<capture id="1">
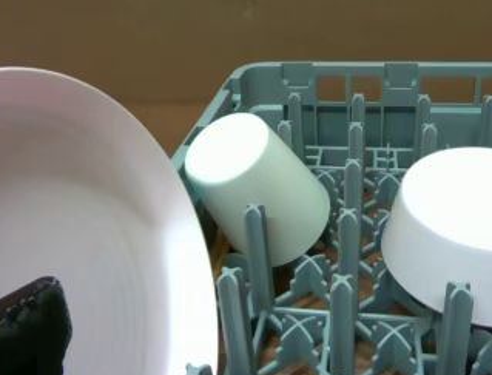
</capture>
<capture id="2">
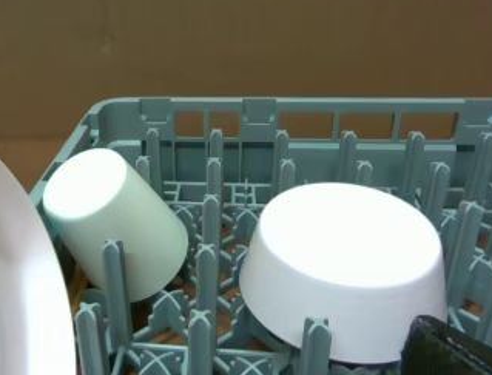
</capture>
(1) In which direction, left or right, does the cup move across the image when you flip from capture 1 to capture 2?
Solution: left
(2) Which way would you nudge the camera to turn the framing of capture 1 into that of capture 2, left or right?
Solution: right
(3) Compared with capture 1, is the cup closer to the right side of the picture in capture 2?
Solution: no
